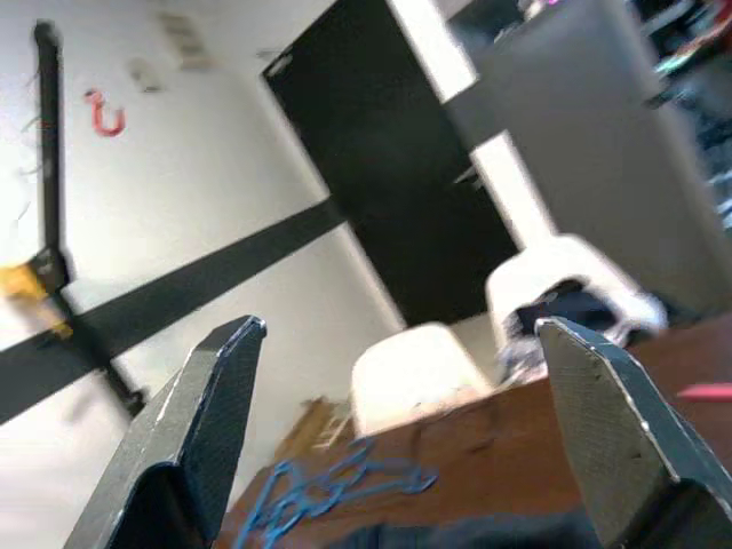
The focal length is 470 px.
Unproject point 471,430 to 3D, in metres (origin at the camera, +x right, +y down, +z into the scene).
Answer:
(0.174, 0.265, 0.769)

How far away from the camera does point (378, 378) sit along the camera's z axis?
42.06 inches

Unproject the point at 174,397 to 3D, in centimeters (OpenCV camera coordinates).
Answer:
(-3.2, 2.1, 7.7)

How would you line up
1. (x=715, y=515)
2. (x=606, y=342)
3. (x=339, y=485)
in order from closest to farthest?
(x=715, y=515) → (x=606, y=342) → (x=339, y=485)

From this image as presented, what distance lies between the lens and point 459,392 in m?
0.920

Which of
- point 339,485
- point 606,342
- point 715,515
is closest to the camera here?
point 715,515

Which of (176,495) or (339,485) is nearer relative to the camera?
(176,495)

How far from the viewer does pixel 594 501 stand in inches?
3.32

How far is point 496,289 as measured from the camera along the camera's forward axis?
1301 millimetres

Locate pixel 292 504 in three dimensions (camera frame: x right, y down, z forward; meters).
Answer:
(-0.138, 0.433, 0.855)

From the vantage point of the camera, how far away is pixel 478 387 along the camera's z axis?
90.1 centimetres

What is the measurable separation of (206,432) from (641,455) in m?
0.069

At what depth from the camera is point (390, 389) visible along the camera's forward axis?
999 mm

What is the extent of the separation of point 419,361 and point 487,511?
0.423 meters

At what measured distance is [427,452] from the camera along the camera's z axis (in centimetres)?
78.5

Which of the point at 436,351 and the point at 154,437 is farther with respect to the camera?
the point at 436,351

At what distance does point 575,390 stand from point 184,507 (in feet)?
0.246

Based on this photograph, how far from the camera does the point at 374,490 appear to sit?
2.496ft

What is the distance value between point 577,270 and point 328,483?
0.753 m

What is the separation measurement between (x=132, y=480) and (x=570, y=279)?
1.188 m

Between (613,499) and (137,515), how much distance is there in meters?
0.075

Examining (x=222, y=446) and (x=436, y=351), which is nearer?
(x=222, y=446)

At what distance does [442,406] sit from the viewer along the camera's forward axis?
0.933 m
